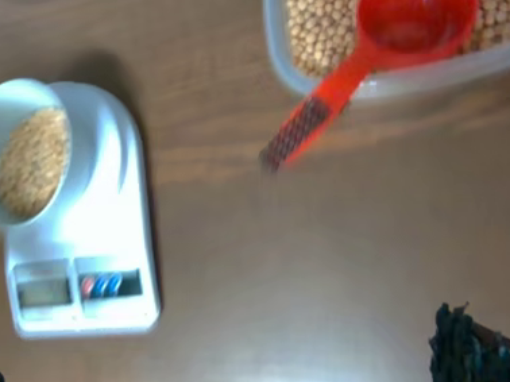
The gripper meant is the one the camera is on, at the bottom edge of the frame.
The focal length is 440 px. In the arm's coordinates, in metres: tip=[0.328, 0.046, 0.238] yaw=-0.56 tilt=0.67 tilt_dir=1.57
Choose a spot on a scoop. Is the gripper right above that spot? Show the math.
Scoop: pixel (417, 7)
Where the gripper would land: (329, 295)
Gap right in the image ≈ 0.063 m
Gap up in the image ≈ 0.178 m
Image right, in the arm's axes = (cos(yaw), sin(yaw)) = (cos(-0.56), sin(-0.56)) = (0.847, -0.531)
Image up, in the arm's axes = (-sin(yaw), cos(yaw)) = (0.531, 0.847)
Move = gap right × image right + gap up × image up = 0.063 × (0.847, -0.531) + 0.178 × (0.531, 0.847) = (0.148, 0.117) m
New position = tip + move = (0.328, 0.046) + (0.148, 0.117) = (0.476, 0.163) m
Distance to move = √(0.148² + 0.117²) = 0.189 m
Lined up (within 0.02 m)? 0.189 ≥ 0.02, so no
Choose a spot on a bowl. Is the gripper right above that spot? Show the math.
Bowl: pixel (22, 96)
Where the gripper would land: (329, 295)
Gap right in the image ≈ -0.231 m
Gap up in the image ≈ 0.157 m
Image right, in the arm's axes = (cos(yaw), sin(yaw)) = (cos(-0.56), sin(-0.56)) = (0.847, -0.531)
Image up, in the arm's axes = (-sin(yaw), cos(yaw)) = (0.531, 0.847)
Move = gap right × image right + gap up × image up = -0.231 × (0.847, -0.531) + 0.157 × (0.531, 0.847) = (-0.112, 0.256) m
New position = tip + move = (0.328, 0.046) + (-0.112, 0.256) = (0.216, 0.302) m
Distance to move = √((-0.112)² + 0.256²) = 0.279 m
Lined up (within 0.02 m)? 0.279 ≥ 0.02, so no
